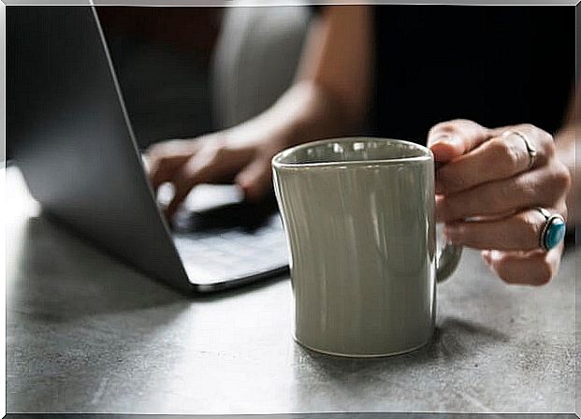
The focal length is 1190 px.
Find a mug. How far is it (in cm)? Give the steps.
Pixel: (362, 244)
Edge pixels: (347, 139), (377, 354)
Size in pixels = sqrt((377 - 347)**2 + (354 - 139)**2) = 217 px
Physical size ~ 11.7 cm
Depth = focal length * physical size / size in pixels = 1190 * 11.7 / 217 = 64.2 cm
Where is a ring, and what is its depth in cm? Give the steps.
Pixel: (551, 229)
Edge pixels: (546, 209), (552, 248)
Size in pixels = sqrt((552 - 546)**2 + (248 - 209)**2) = 39 px
Physical size ~ 2.4 cm
Depth = focal length * physical size / size in pixels = 1190 * 2.4 / 39 = 73.2 cm
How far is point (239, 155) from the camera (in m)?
1.046
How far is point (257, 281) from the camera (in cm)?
76.4
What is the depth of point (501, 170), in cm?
72.9
